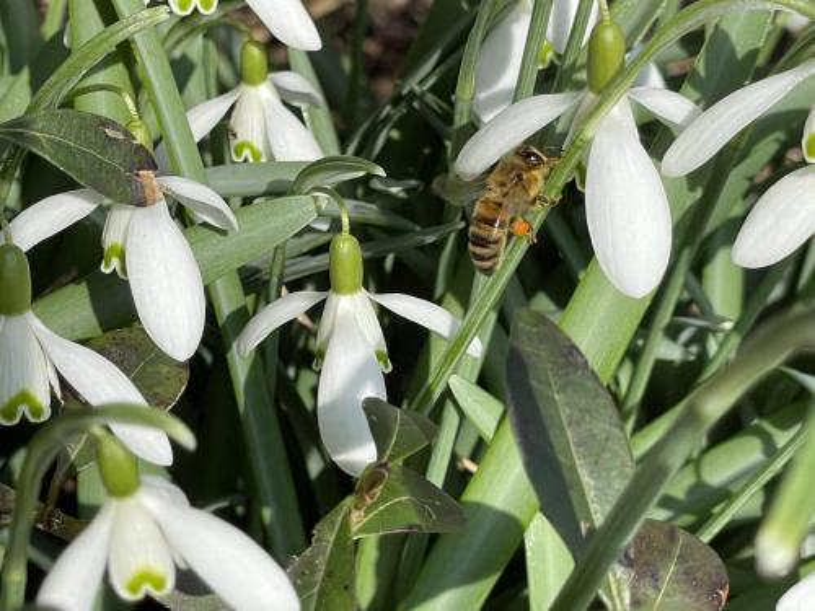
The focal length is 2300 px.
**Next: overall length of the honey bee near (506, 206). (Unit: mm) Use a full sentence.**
The maximum extent of the honey bee near (506, 206) is roughly 13 mm.

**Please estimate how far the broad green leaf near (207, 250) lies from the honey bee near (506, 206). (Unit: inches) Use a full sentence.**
From the broad green leaf near (207, 250) to the honey bee near (506, 206) it is 1.3 in.

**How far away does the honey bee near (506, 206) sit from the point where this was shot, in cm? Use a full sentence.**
From the viewpoint of this photo, the honey bee near (506, 206) is 23.0 cm away.

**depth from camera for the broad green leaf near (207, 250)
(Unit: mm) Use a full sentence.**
Relative to the camera, the broad green leaf near (207, 250) sits at a depth of 241 mm.

